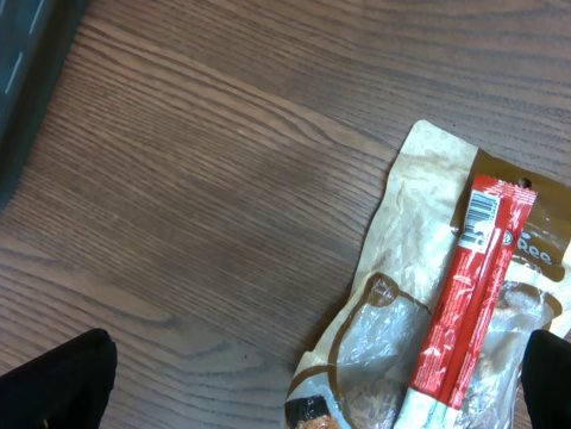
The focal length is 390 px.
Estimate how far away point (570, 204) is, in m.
0.238
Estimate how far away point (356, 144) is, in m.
0.256
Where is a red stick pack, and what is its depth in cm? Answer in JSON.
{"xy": [501, 201], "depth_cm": 21.4}
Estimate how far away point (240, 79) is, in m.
0.261
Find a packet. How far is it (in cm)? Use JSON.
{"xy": [568, 274], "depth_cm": 22.4}
